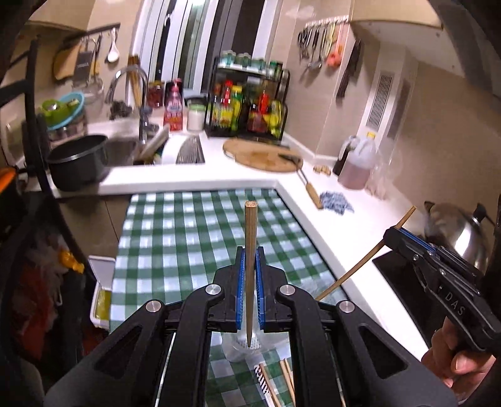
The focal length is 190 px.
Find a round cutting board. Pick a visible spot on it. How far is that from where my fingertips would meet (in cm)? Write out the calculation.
Where the fingertips would meet: at (250, 253), depth ~ 13.1 cm
Round cutting board: at (260, 156), depth ~ 75.5 cm
Forward = object depth - fingertip depth = 75.5 - 13.1 = 62.4 cm
Right of the fingertips ~ 3.7 cm
Down from the fingertips ~ -22.5 cm
Straight-line distance = sqrt(forward**2 + right**2 + down**2) = sqrt(62.4**2 + 3.7**2 + (-22.5)**2) = 66.4 cm
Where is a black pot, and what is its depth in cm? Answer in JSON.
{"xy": [87, 166], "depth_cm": 37.8}
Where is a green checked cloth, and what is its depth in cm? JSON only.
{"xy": [178, 238], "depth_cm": 43.3}
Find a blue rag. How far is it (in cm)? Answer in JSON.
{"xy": [334, 201], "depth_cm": 55.3}
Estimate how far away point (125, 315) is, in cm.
25.0
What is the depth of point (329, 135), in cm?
74.3
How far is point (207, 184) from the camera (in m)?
0.588
